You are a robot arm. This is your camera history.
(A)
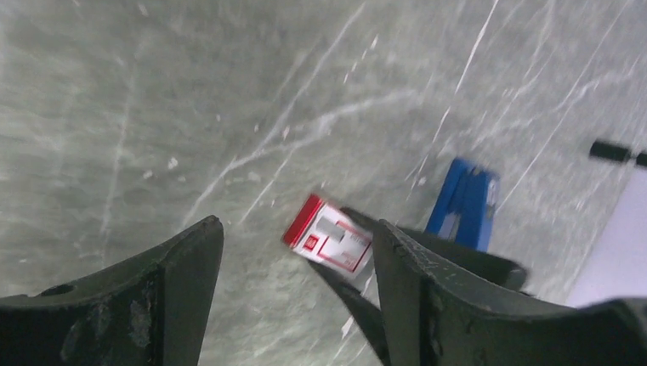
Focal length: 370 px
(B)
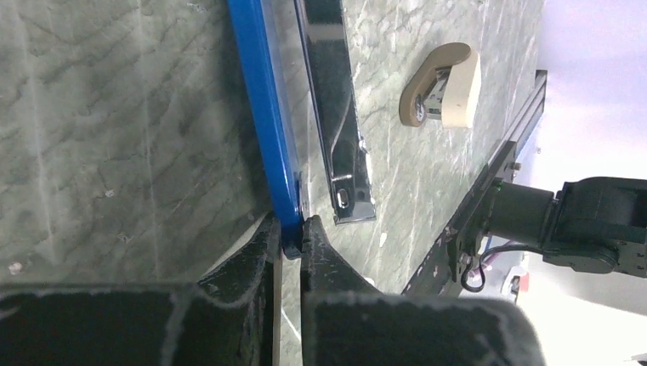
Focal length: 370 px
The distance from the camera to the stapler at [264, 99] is 4.6 inches.
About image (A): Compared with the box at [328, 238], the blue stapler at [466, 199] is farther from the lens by 2.8 inches.
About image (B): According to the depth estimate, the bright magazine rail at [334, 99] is 5.0 inches from the camera.
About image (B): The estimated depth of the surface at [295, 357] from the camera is 7.9 inches.
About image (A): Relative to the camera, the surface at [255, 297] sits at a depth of 9.7 inches.
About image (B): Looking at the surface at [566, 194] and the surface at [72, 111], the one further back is the surface at [566, 194].
